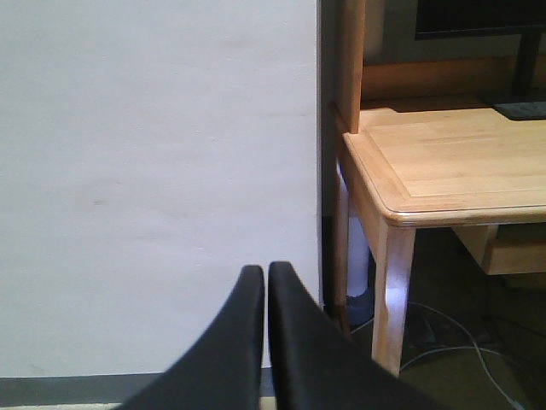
Distance of the spot at (440, 130) from the lens? Use a full sentence.
The spot at (440, 130) has a depth from the camera of 30.6in.

Checking: how far is the spot at (266, 187) from my camera right now? Use a full sentence.
From the lens, the spot at (266, 187) is about 33.4in away.

Is the distance from the camera to the spot at (84, 31) smaller than the distance from the camera to the spot at (65, 320)? True or false?
true

Tell me which of the spot at (49, 29) and the spot at (67, 387) sits nearer to the lens. Use a full sentence.
Between the spot at (67, 387) and the spot at (49, 29), the nearer to the camera turns out to be the spot at (49, 29).

Kindly provide the distance between the spot at (84, 31) and the spot at (266, 187). Use a full sentence.
Measured point to point, the spot at (84, 31) and the spot at (266, 187) are 16.7in apart.

